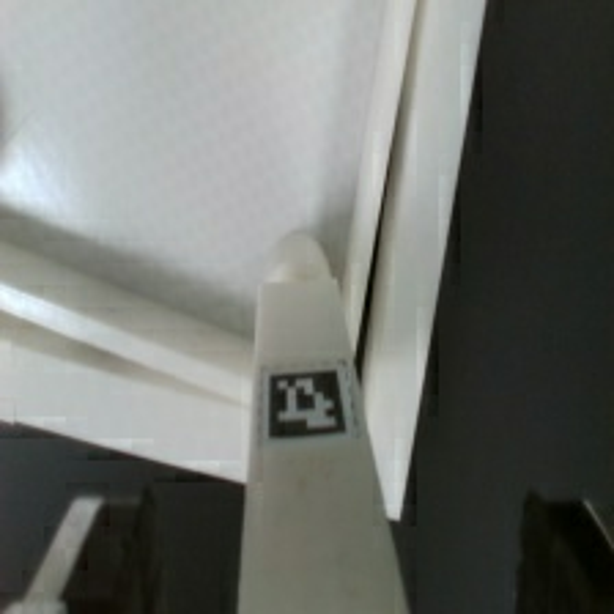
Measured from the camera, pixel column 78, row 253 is 20.3 cm away.
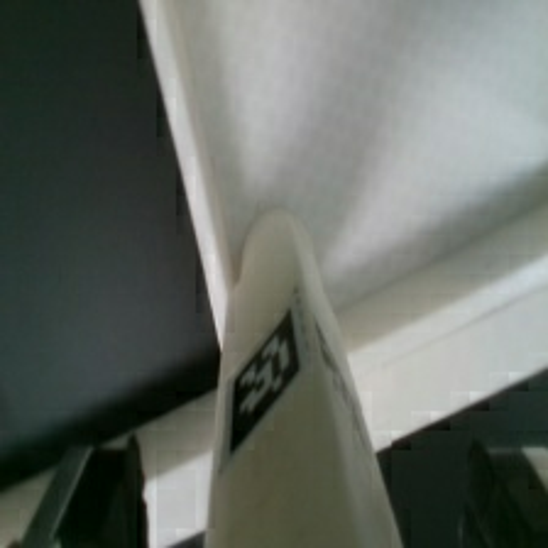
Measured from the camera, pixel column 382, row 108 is 16.6 cm away.
